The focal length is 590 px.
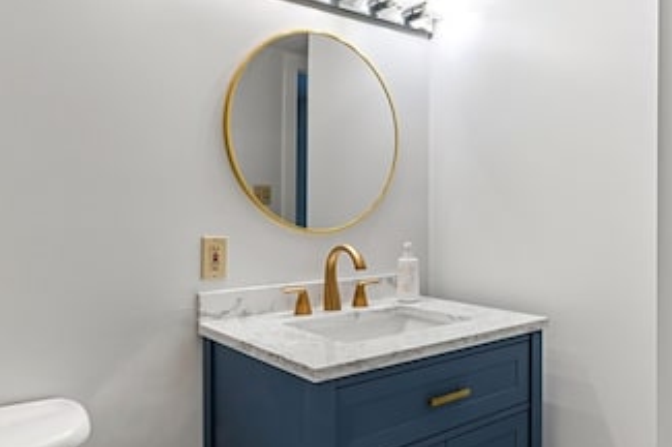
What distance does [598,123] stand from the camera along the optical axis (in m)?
1.64

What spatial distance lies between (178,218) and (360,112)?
0.72m

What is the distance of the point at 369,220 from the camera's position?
2065 mm

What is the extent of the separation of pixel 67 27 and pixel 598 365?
5.47 ft

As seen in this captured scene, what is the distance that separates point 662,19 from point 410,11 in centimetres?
86

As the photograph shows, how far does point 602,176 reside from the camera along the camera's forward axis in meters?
1.63

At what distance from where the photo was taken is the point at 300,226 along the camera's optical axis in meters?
1.89

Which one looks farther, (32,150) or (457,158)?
(457,158)

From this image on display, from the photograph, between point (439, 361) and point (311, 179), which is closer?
point (439, 361)

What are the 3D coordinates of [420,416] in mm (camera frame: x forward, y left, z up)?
(1398, -210, -467)

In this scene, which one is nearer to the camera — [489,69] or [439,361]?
[439,361]

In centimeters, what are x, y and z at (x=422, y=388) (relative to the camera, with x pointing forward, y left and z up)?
(140, -22, -40)

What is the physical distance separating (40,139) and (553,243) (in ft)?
4.65

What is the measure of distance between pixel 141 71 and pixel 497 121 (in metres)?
1.10

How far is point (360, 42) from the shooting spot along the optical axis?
6.65ft

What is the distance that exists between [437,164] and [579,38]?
2.28 ft

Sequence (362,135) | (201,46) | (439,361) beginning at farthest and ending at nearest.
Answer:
(362,135) → (201,46) → (439,361)

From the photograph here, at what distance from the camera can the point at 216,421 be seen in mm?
1659

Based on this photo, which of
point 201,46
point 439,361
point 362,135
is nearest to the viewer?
point 439,361

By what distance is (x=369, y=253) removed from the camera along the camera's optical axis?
206 centimetres

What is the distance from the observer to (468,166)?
2.07 m

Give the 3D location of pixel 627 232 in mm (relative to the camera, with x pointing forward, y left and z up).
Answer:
(1561, -820, -26)

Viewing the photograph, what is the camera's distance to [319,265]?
6.34 feet
